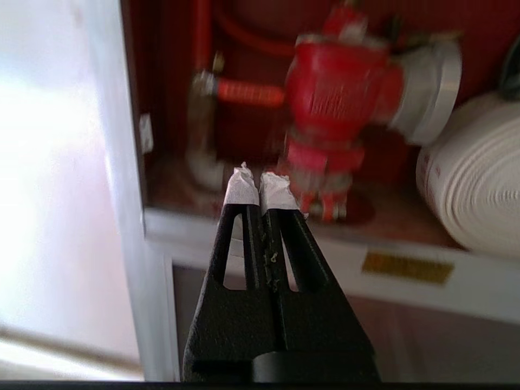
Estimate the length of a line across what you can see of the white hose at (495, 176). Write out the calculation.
Physical size ≈ 17.1 cm
Endpoints: (495, 96), (495, 254)
Size in the image = 254 - 96 = 158 px
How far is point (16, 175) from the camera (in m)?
0.739
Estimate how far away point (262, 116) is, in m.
0.493
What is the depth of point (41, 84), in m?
0.606
